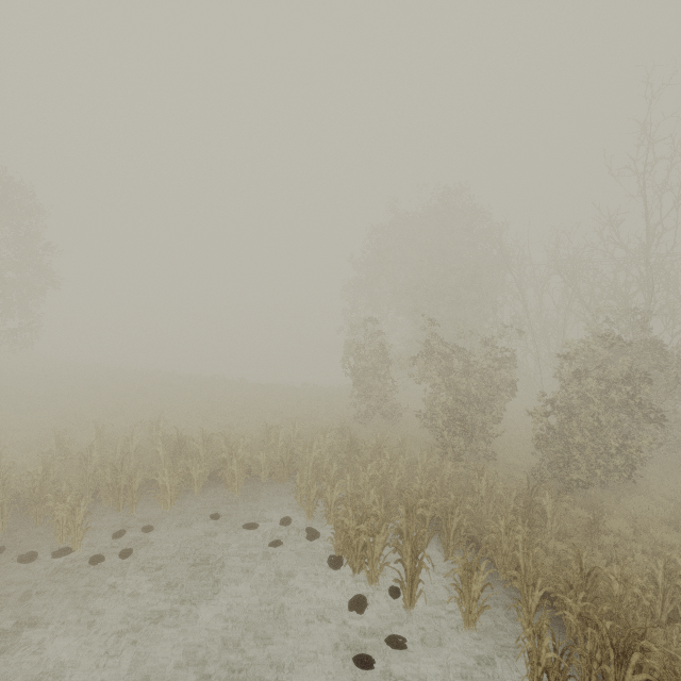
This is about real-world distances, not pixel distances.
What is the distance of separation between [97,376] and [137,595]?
24244 millimetres

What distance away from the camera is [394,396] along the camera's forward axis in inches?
1006

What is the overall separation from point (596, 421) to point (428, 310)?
15.0 metres

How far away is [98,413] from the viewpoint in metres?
17.5

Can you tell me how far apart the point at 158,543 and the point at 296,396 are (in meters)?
15.0

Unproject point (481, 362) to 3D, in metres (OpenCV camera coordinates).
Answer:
(6.01, 0.93, 14.52)

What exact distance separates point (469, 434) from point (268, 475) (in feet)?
25.3

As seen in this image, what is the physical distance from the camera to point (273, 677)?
6.12m

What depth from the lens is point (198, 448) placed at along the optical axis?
1209cm

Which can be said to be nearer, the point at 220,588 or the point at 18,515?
the point at 220,588

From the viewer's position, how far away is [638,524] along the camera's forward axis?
10.5m

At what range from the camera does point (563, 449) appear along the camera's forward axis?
38.7 feet

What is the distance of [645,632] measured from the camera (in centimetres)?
543

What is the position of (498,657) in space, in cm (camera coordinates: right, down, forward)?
(310, 621, 668)

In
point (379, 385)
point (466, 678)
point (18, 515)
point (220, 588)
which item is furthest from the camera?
point (379, 385)

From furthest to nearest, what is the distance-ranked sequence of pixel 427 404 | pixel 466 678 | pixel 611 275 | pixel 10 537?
pixel 611 275
pixel 427 404
pixel 10 537
pixel 466 678

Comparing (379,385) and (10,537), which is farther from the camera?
(379,385)

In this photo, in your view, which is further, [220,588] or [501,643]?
[220,588]

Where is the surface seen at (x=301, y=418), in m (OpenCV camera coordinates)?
(-2.13, 4.30, 18.70)

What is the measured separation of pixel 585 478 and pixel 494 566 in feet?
16.6

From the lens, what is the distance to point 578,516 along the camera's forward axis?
1032 centimetres
